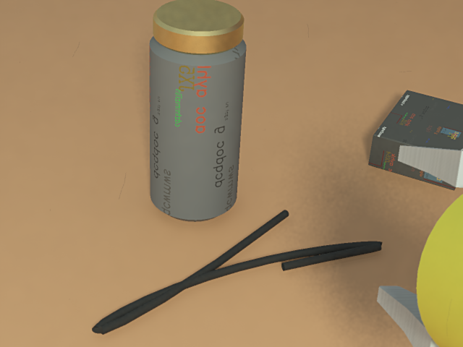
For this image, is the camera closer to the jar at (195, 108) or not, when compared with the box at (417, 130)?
Yep.
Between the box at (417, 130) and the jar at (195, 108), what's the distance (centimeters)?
Roughly 20.0cm.
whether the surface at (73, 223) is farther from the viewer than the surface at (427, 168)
Yep.
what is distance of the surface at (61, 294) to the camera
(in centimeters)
Roughly 49.8cm.
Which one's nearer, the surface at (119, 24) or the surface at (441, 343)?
The surface at (441, 343).
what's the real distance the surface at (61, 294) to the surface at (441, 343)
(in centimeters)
Roughly 29.1cm.
